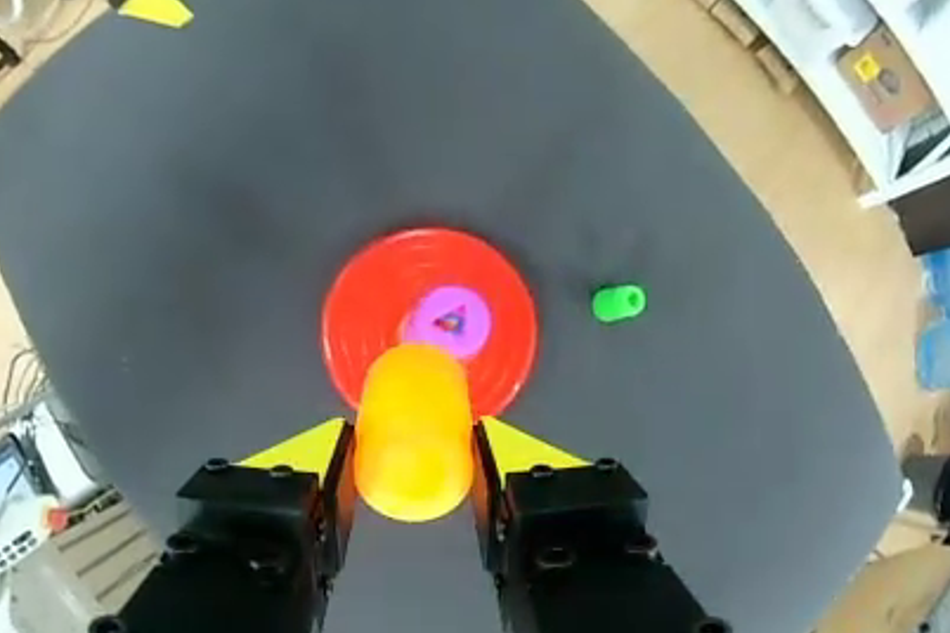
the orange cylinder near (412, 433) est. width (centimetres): 2.6
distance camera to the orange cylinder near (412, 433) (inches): 4.0
